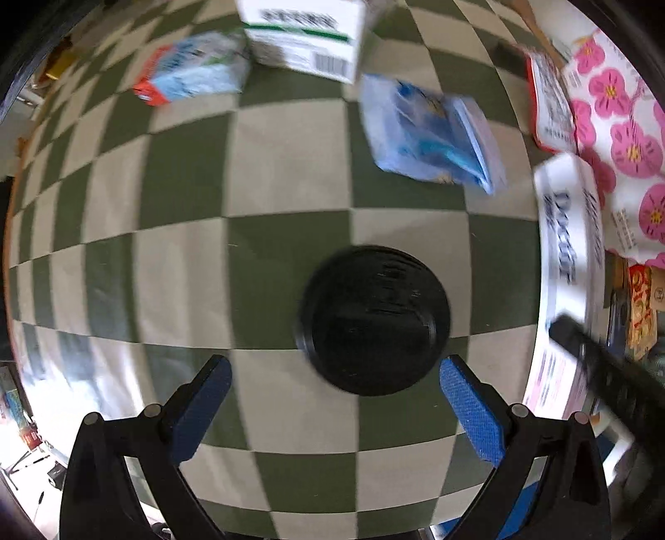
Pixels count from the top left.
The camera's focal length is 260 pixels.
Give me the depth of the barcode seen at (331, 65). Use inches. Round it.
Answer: 5 inches
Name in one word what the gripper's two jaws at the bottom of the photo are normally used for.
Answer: grasping
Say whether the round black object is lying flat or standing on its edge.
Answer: lying flat
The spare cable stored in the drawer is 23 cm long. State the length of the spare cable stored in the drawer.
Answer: The spare cable is 23 cm long.
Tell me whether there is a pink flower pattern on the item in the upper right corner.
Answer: yes, there is
